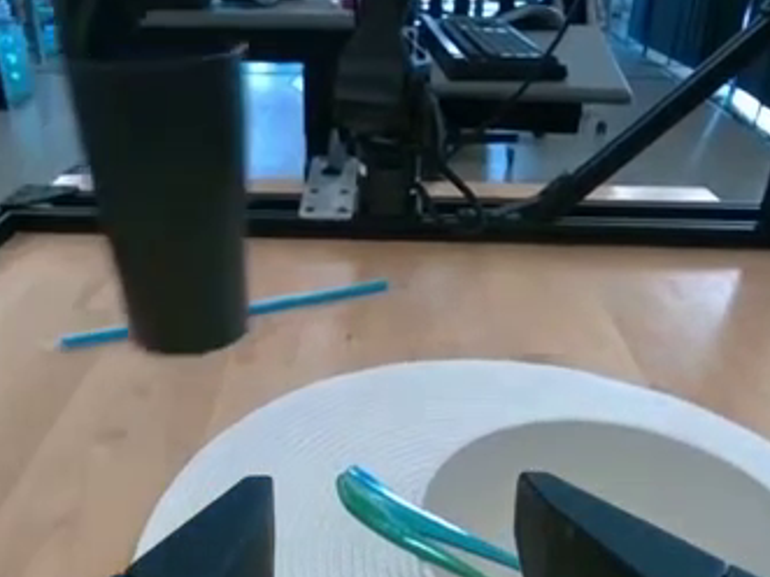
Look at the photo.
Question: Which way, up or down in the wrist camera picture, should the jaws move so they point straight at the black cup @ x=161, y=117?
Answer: Up.

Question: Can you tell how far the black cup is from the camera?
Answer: Roughly 29.3 centimeters.

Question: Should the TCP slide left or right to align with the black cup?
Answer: Left.

